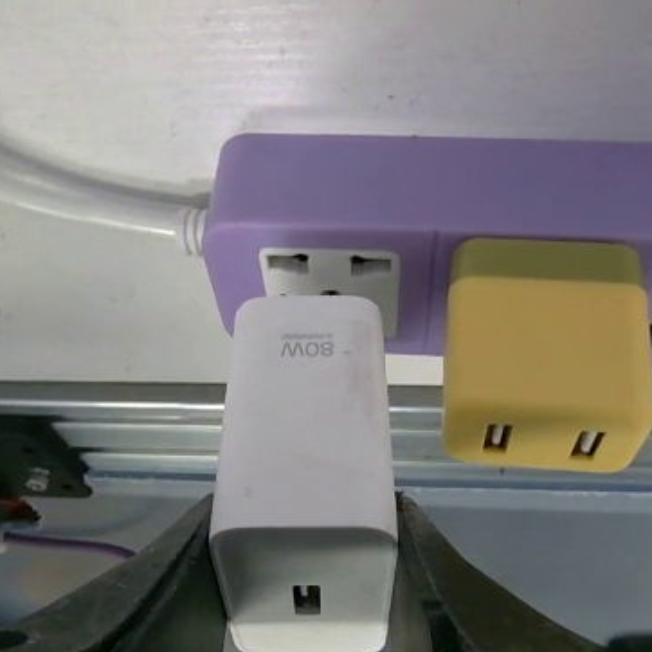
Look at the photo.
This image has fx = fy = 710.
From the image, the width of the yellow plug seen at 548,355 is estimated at 4cm.
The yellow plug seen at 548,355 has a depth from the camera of 14cm.
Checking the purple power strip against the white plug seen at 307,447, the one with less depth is the white plug.
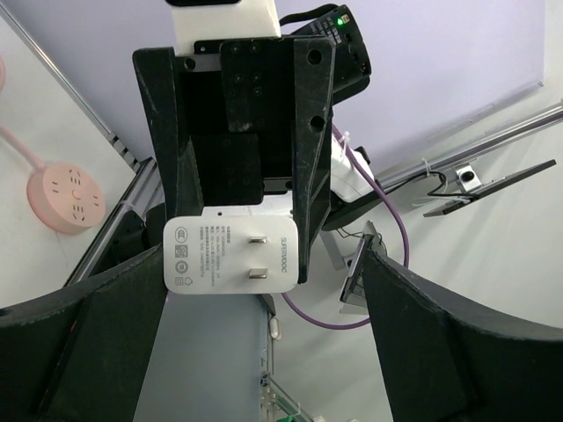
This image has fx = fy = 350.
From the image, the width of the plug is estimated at 3cm.
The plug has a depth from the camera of 14cm.
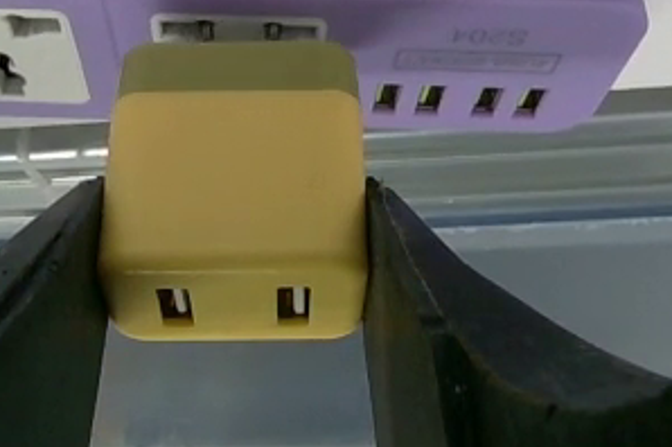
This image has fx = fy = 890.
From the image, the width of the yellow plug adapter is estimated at 4cm.
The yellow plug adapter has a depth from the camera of 13cm.
